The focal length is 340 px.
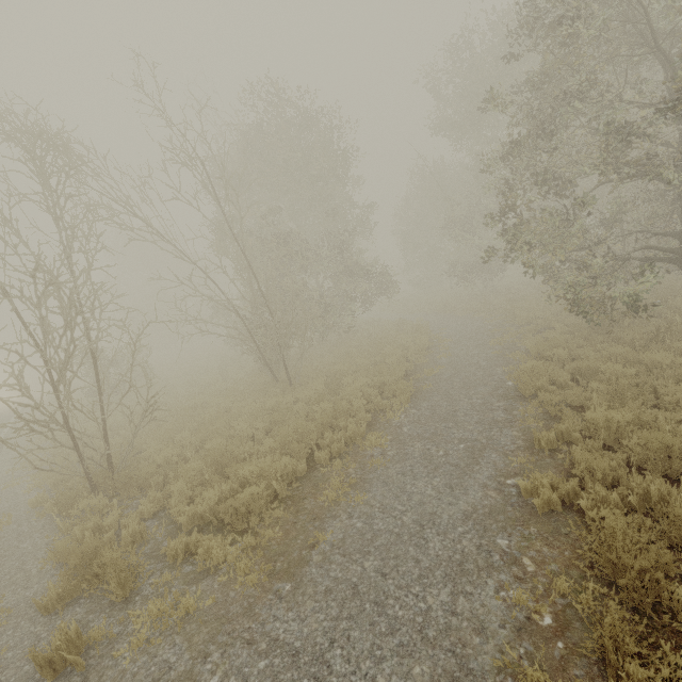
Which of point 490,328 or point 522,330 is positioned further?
point 490,328

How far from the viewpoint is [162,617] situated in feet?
14.6

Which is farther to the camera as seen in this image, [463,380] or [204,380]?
[204,380]

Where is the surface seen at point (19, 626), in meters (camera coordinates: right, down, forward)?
(-4.57, 4.05, 4.85)

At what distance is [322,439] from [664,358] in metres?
8.08

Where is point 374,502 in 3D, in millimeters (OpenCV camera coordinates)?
(592, 2848, 6016)

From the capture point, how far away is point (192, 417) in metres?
12.1

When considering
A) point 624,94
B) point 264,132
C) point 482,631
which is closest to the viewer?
point 482,631

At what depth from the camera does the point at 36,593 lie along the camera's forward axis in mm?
5426

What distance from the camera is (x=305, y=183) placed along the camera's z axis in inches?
709

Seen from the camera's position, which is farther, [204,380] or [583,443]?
[204,380]

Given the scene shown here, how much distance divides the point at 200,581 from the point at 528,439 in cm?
626

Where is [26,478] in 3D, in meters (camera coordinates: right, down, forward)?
(-9.61, 4.21, 10.41)

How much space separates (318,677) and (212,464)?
5222mm

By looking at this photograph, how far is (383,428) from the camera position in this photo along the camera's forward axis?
8711mm

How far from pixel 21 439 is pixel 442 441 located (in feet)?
60.4

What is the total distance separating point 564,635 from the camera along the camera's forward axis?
3.40 m

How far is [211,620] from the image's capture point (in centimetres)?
429

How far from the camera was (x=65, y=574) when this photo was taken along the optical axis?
5.00m

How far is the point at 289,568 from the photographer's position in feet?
16.4

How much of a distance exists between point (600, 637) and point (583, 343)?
941 centimetres

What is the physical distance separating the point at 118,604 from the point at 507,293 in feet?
73.7

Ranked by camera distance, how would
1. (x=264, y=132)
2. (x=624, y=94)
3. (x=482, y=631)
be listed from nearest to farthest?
(x=482, y=631) < (x=624, y=94) < (x=264, y=132)
